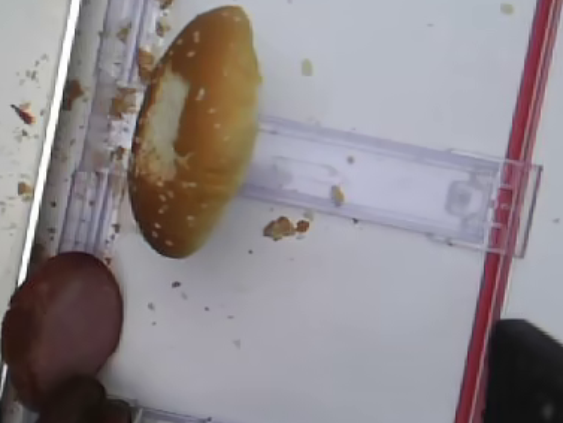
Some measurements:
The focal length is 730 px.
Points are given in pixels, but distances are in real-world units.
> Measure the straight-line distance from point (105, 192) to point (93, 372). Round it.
0.07 metres
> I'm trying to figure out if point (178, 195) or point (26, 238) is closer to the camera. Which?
Point (178, 195)
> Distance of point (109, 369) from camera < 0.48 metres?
Yes
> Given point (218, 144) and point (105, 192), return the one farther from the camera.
Point (105, 192)
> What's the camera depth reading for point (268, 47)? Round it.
0.30 metres
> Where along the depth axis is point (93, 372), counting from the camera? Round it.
0.28 metres
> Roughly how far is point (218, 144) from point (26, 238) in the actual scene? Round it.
0.12 metres
